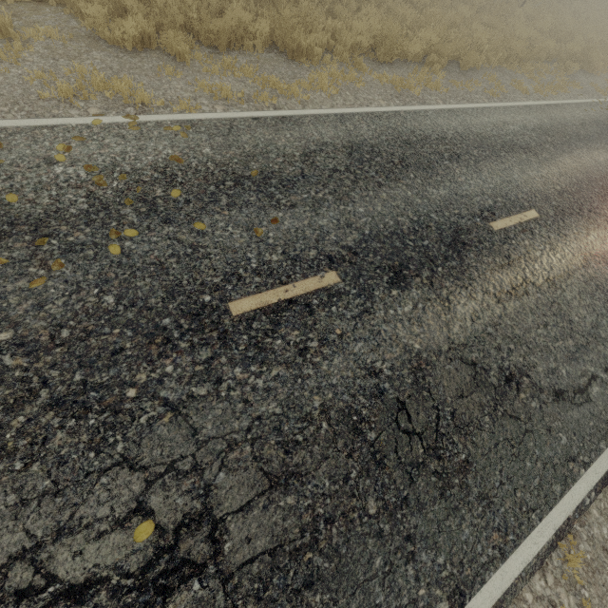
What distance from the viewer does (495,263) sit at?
5102 millimetres

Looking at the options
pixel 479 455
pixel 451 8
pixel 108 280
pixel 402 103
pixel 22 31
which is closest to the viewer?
pixel 108 280

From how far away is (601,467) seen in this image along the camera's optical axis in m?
3.93

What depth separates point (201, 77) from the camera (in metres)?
5.90

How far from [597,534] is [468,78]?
1146 cm

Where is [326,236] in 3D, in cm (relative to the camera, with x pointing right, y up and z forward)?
(32, 98, 440)

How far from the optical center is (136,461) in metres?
2.62

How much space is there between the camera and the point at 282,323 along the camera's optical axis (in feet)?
11.7

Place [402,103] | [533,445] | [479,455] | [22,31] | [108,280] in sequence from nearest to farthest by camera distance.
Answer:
1. [108,280]
2. [479,455]
3. [533,445]
4. [22,31]
5. [402,103]

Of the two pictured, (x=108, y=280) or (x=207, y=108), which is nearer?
(x=108, y=280)

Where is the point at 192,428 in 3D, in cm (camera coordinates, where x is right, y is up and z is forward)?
(-104, -117, 284)

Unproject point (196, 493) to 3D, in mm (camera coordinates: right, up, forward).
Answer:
(-932, -1639, 2629)

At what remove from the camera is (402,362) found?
3.76 metres

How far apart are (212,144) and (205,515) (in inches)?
192

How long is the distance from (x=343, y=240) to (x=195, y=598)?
4.08 m

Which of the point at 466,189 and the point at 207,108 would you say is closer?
the point at 207,108

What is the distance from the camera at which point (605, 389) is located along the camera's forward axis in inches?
178

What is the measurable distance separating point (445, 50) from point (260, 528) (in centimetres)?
1215

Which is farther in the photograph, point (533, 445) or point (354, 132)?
point (354, 132)

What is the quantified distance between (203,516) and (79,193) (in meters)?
3.87

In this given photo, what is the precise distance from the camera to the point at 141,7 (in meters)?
5.86

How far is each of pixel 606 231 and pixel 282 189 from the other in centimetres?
717

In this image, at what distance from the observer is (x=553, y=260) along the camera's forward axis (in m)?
5.58
